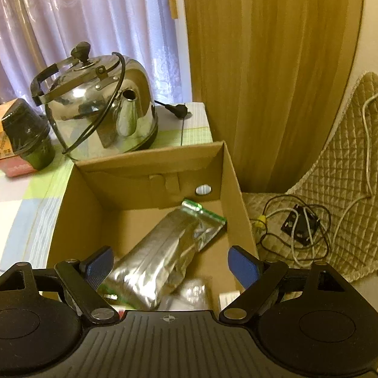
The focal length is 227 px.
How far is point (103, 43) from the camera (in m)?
1.099
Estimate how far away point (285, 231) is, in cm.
64.7
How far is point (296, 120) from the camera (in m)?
0.606
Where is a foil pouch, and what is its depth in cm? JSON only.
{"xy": [160, 257], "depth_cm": 26.2}
